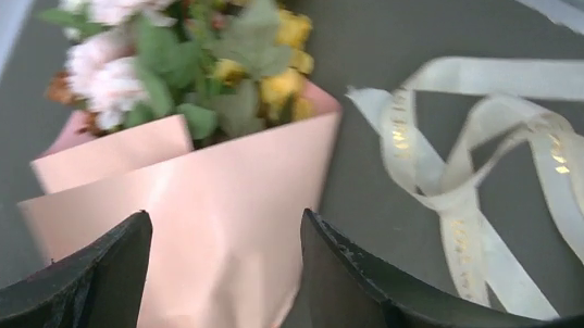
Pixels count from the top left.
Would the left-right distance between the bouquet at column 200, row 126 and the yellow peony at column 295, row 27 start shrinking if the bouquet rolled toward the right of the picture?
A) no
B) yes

B) yes

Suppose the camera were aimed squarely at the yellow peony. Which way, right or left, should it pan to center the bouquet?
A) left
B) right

A) left

